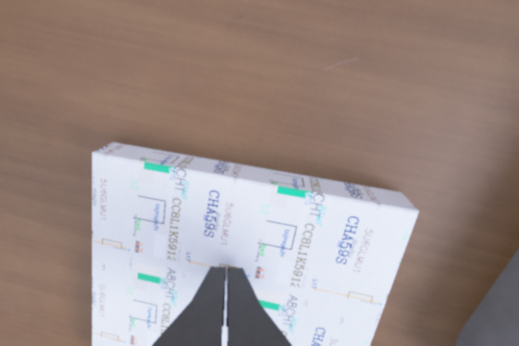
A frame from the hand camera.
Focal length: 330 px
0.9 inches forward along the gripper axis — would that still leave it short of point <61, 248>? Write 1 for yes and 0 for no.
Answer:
1
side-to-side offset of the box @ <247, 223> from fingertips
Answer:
Right by 0.3 inches
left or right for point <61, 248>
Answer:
Left
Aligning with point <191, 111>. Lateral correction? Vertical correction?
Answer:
Left by 0.7 inches / up by 2.5 inches
